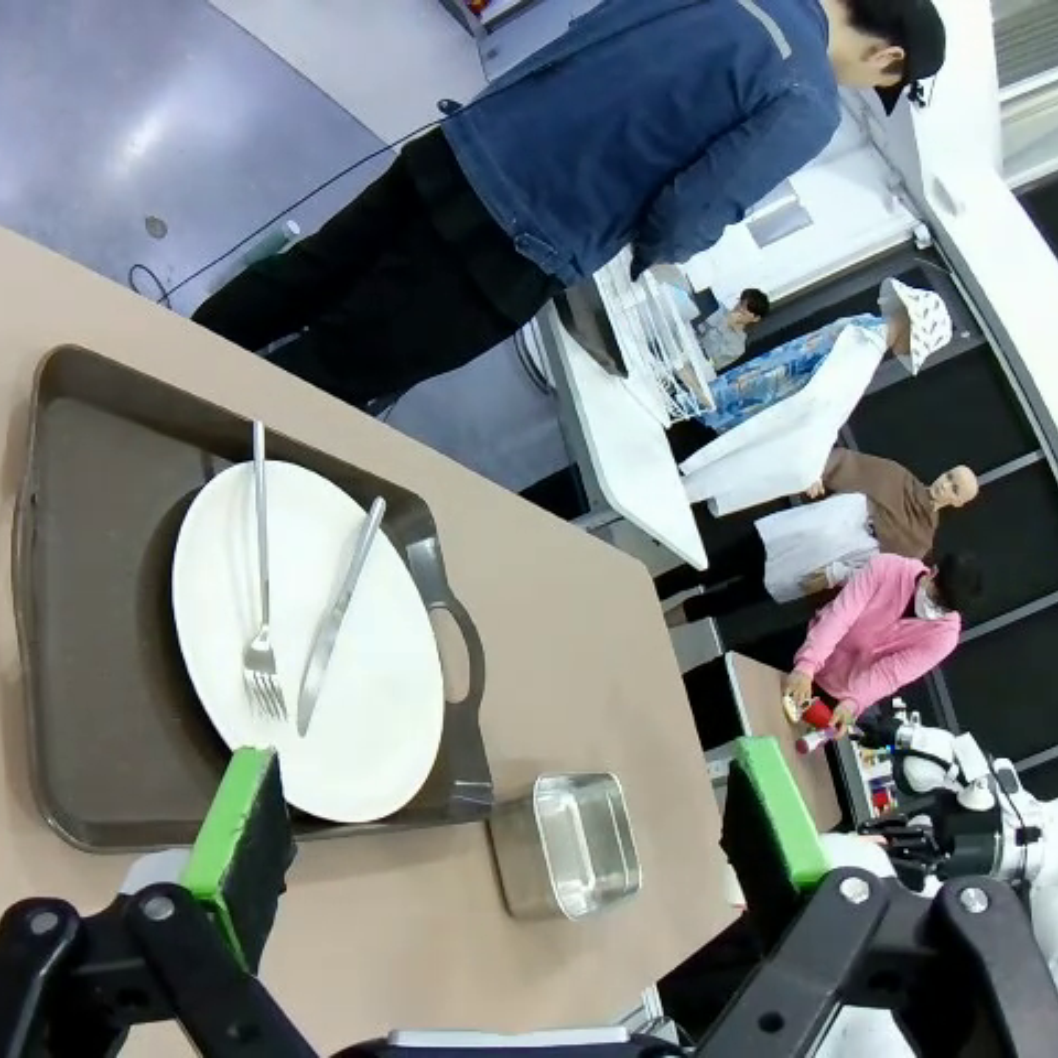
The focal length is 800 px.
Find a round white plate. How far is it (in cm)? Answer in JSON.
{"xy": [362, 759], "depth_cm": 52.4}
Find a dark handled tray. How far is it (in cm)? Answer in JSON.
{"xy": [128, 754], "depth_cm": 38.4}
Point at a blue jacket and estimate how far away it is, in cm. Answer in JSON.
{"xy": [662, 115], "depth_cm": 96.7}
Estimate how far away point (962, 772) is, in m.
0.652
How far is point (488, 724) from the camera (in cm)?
70.7
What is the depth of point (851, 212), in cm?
407.6
